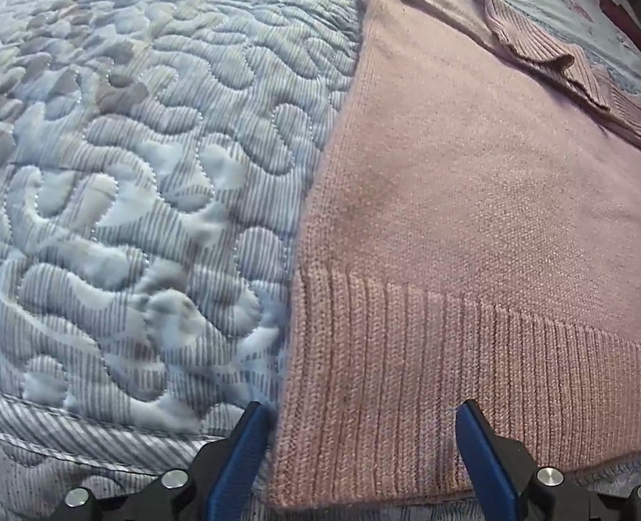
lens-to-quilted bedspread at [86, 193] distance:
10.9 cm
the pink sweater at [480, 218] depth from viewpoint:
15.8 cm
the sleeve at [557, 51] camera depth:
28.3 cm
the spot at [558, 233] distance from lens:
17.8 cm
